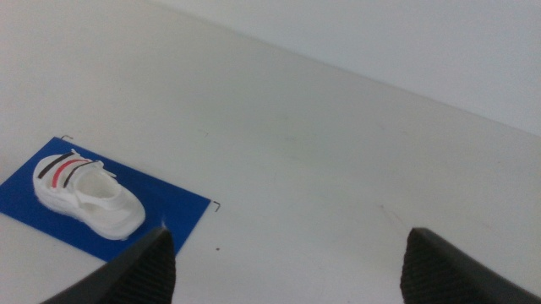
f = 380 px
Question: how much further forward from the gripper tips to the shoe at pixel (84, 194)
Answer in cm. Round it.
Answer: 21 centimetres

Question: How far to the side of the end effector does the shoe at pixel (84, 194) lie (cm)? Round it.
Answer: Left by 18 centimetres

